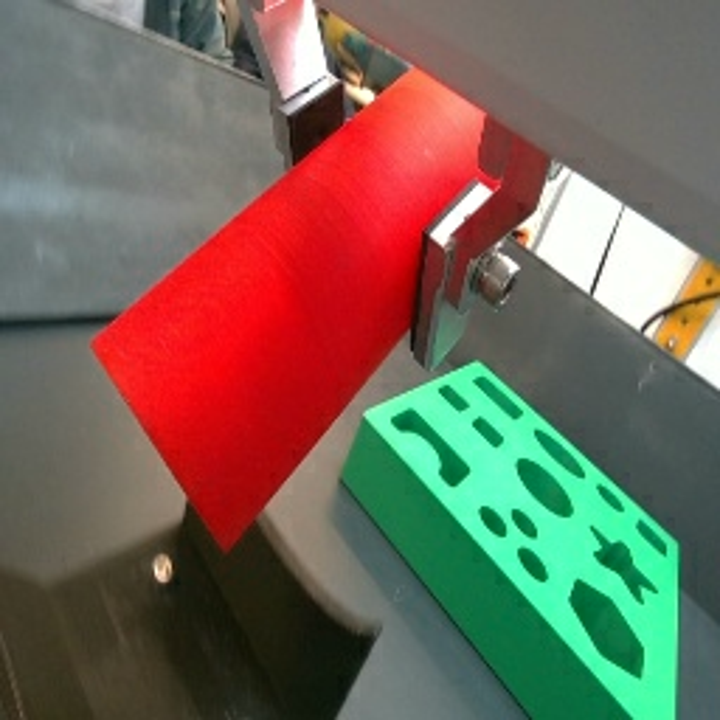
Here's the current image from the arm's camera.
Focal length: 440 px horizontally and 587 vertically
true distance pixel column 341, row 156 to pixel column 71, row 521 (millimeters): 218
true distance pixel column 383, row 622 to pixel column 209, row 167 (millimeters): 364
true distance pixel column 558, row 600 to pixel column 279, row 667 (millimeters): 179
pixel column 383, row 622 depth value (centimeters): 27.4
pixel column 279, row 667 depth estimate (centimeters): 20.9
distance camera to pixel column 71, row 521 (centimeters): 23.3
